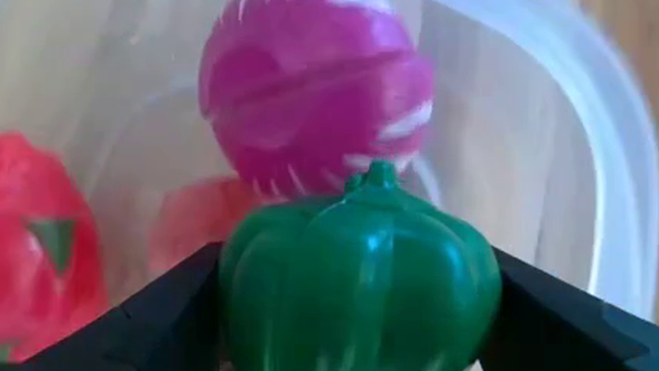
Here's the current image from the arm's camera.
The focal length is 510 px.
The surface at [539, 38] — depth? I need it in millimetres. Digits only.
167
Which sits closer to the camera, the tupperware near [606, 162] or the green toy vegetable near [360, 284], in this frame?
green toy vegetable
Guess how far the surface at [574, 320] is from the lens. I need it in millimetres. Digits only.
72
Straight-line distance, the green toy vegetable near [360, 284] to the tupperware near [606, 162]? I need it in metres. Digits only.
0.121
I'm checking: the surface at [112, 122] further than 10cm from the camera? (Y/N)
Y
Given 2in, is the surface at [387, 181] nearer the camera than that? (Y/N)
N
